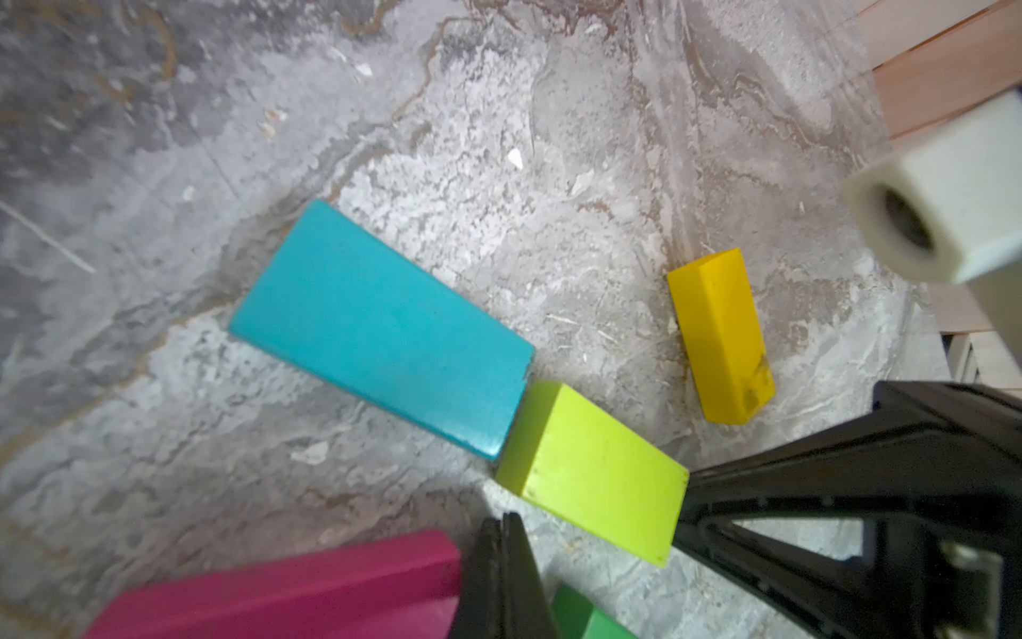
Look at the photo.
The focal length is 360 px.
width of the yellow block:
32 mm
